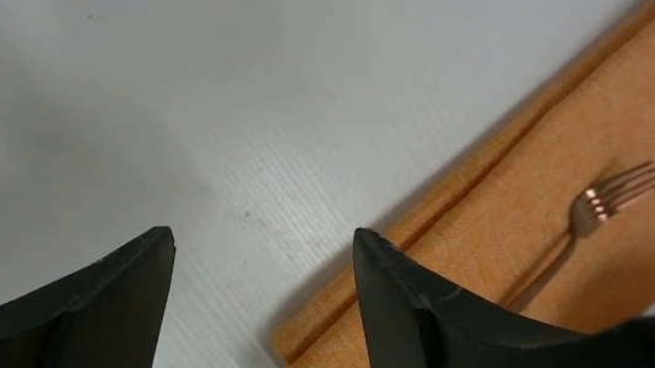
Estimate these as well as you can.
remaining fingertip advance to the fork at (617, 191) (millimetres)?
97 millimetres
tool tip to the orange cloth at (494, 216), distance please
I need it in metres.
0.155 metres
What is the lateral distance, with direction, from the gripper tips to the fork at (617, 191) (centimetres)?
20.9 centimetres to the right
